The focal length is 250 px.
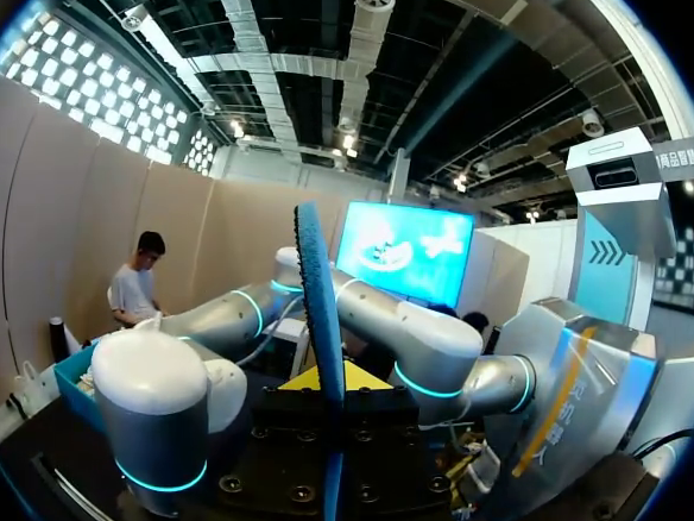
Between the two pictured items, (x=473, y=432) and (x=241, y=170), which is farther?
(x=241, y=170)

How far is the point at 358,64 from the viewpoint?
3030mm

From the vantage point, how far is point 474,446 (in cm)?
154.3

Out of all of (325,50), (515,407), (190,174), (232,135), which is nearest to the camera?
(515,407)

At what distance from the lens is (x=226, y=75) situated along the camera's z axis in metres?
3.725

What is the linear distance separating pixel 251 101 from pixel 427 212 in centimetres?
538.0

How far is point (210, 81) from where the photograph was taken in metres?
3.870

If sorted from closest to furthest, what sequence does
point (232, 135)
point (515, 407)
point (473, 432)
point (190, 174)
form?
point (515, 407) < point (473, 432) < point (190, 174) < point (232, 135)

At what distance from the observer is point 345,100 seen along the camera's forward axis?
13.407ft

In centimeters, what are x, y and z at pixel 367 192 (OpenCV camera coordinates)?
(62.5, -203.1, 728.0)

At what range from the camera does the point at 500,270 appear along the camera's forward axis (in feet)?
7.521

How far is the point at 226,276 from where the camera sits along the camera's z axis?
2435 millimetres

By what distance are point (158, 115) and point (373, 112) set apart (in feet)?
16.188

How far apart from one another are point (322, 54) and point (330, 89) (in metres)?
1.303

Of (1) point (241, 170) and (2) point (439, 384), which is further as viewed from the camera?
(1) point (241, 170)

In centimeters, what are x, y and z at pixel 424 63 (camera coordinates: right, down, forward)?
(133.1, -328.7, 309.9)

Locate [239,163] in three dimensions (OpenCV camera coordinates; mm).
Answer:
(-3325, -3046, 6925)

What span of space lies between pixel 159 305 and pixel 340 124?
4.969 meters

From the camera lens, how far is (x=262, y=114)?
211.22 inches

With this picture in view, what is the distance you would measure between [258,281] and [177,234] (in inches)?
41.27

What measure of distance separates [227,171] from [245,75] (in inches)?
144.33

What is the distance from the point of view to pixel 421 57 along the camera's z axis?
2977 millimetres

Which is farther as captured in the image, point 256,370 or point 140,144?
point 140,144
